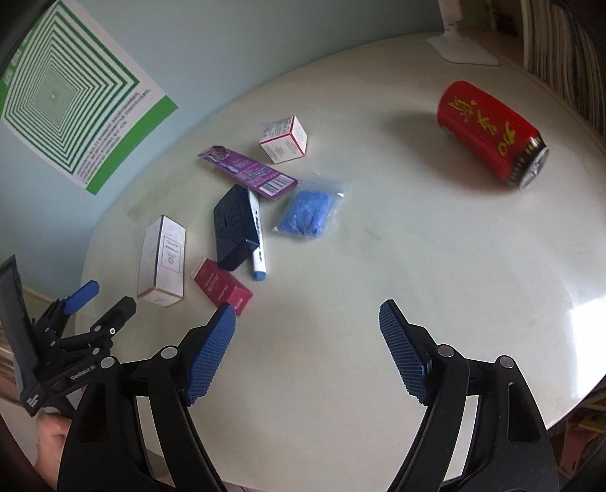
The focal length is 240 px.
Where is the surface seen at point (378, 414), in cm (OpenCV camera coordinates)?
(5.7, 12.7, 13.6)

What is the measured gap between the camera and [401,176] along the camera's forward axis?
0.683ft

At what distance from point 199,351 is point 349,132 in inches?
10.83

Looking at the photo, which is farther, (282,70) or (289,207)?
(282,70)

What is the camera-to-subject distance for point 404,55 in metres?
0.30

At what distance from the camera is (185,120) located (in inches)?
18.84

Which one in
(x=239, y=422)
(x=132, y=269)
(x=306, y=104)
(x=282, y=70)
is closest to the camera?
(x=239, y=422)

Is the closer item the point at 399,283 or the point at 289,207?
the point at 399,283

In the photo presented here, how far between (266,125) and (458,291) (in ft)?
1.16

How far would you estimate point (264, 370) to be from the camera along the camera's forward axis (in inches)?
7.44

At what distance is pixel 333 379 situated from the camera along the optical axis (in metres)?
0.16

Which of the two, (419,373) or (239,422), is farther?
(239,422)

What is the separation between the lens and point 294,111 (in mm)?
331

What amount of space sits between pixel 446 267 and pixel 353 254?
81mm

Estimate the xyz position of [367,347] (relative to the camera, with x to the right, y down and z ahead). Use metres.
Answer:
(0.049, 0.078, 0.163)

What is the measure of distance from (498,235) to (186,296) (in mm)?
341

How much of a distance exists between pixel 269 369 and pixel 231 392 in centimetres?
5.3

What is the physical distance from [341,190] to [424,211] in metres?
0.09

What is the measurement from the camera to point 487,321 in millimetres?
129

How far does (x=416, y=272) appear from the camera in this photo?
0.556ft

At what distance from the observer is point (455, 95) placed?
14.7 centimetres

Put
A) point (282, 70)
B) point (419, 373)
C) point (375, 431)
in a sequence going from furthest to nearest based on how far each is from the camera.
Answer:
point (282, 70)
point (375, 431)
point (419, 373)

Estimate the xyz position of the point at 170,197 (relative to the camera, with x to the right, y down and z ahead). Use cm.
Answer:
(-25.4, -9.2, 39.1)
